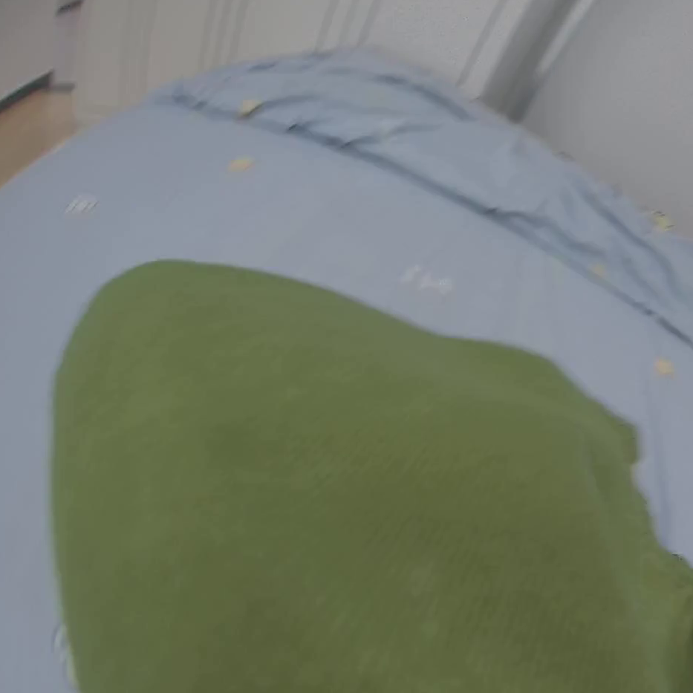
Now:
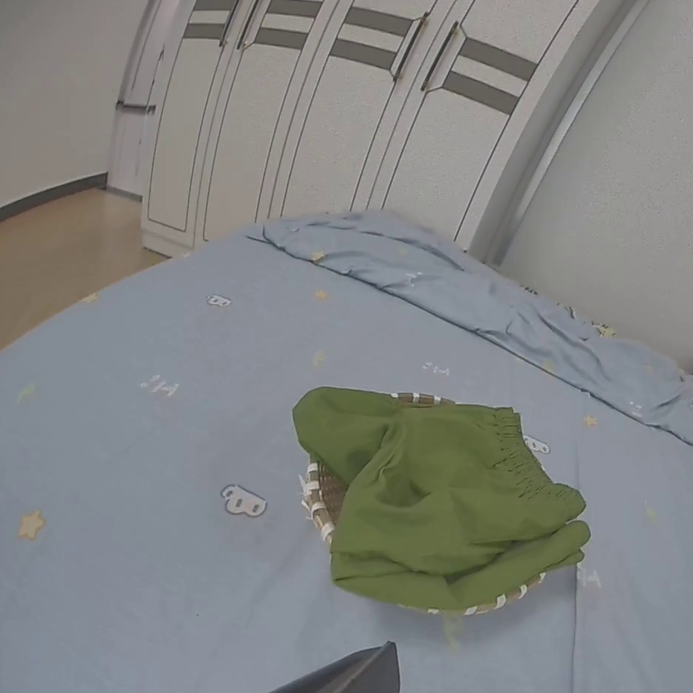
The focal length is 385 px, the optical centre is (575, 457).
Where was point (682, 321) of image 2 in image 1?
out of view
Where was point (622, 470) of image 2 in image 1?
out of view
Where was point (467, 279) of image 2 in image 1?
[478, 132]
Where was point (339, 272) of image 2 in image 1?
[279, 128]
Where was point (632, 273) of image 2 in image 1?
[687, 151]
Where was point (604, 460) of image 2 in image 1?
[686, 440]
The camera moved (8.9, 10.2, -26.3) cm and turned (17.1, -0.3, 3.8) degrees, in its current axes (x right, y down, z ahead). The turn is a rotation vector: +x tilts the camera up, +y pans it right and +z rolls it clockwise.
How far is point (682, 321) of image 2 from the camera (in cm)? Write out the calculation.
In image 1: out of view, so can't triangulate
Depth: about 184.8 cm
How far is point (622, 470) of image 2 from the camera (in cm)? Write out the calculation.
In image 1: out of view, so can't triangulate
Depth: about 72.1 cm
